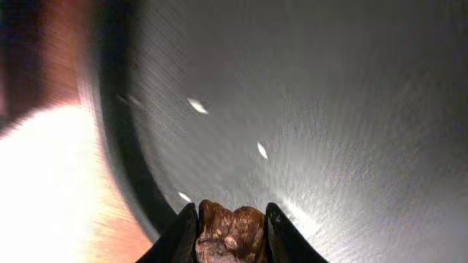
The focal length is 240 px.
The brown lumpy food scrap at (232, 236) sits 1.4 centimeters from the gripper's fingertips.
